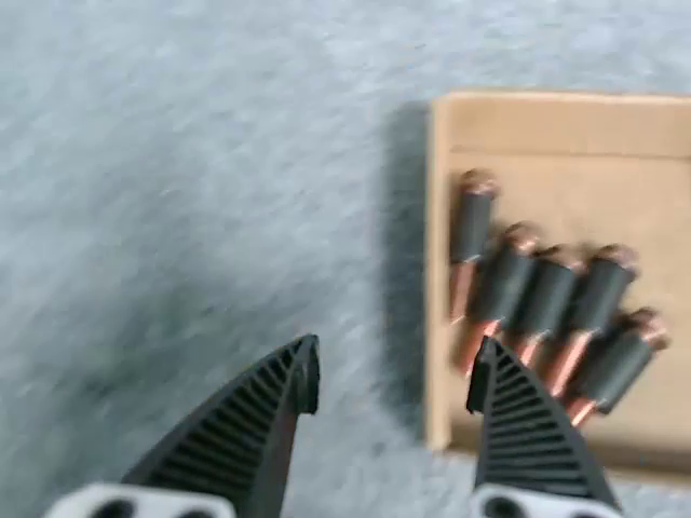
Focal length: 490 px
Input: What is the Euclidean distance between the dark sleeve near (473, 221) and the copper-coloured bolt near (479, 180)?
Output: 2.1 cm.
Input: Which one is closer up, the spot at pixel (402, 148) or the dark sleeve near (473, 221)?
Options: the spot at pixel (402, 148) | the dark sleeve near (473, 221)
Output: the dark sleeve near (473, 221)
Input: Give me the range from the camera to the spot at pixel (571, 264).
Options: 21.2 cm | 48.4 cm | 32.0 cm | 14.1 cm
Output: 21.2 cm
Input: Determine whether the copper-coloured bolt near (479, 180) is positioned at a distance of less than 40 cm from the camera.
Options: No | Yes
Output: Yes
